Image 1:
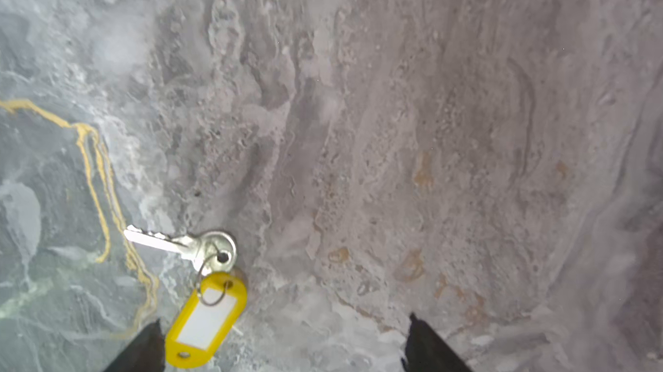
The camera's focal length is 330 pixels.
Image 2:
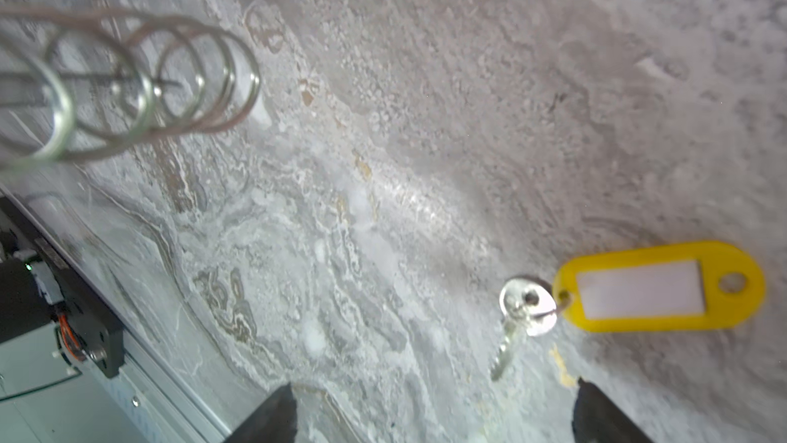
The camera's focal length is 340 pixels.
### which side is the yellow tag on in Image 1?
left

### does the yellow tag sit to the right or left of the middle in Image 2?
right

